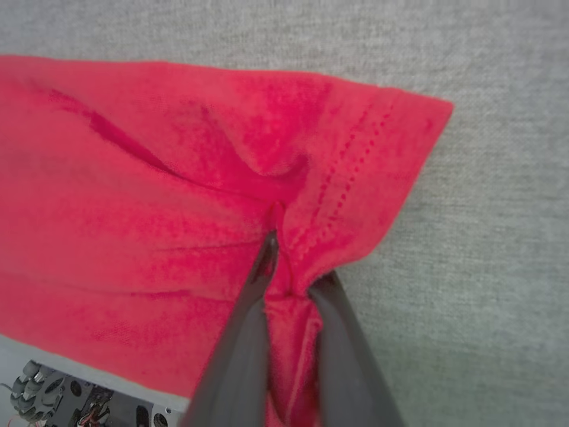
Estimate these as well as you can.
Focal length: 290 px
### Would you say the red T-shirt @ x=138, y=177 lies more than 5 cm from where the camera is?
yes

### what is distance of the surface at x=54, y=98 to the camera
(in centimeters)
about 10.9 cm

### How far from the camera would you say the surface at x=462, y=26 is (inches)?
about 3.0 in

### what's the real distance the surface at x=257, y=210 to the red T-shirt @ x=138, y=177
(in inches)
about 1.8 in

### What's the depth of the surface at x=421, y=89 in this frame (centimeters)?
about 8.0 cm

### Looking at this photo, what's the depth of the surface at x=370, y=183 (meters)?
about 0.077 m

